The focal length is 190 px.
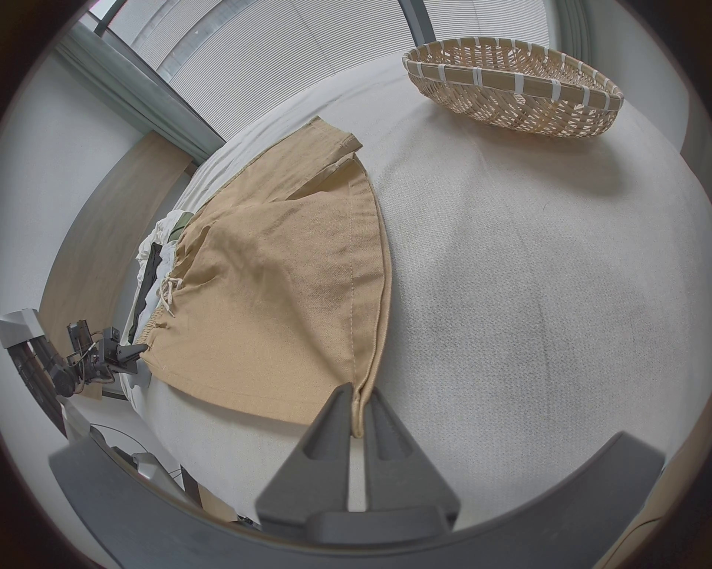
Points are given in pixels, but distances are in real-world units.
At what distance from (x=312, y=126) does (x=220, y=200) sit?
254 mm

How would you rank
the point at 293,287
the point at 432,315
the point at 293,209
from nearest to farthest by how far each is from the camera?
1. the point at 432,315
2. the point at 293,287
3. the point at 293,209

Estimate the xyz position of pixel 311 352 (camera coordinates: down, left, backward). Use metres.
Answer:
(0.047, 0.030, -0.129)

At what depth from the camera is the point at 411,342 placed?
112 mm

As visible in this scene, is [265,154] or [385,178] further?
[265,154]

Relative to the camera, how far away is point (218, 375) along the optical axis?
0.164 m

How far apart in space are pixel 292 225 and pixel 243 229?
0.232 feet

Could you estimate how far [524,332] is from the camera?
0.279ft

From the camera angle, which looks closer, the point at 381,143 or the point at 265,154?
the point at 381,143

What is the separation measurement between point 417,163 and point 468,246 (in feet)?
0.344

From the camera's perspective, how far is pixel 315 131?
0.994 ft

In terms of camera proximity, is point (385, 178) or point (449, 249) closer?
point (449, 249)

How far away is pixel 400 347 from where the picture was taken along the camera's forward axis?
0.373 ft

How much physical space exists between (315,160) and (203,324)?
10.88 inches

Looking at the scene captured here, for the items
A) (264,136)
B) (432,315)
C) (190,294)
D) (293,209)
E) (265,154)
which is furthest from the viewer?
(264,136)

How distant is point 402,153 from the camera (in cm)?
17.8

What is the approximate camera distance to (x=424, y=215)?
5.44 inches

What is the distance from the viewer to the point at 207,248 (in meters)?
0.236

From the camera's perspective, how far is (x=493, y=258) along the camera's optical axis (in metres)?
0.106

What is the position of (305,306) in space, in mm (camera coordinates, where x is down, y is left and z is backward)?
(14, 35, -134)

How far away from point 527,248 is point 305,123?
0.494m

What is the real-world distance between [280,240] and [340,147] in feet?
0.561

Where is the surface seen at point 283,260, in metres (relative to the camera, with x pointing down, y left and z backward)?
(-0.020, 0.058, -0.149)
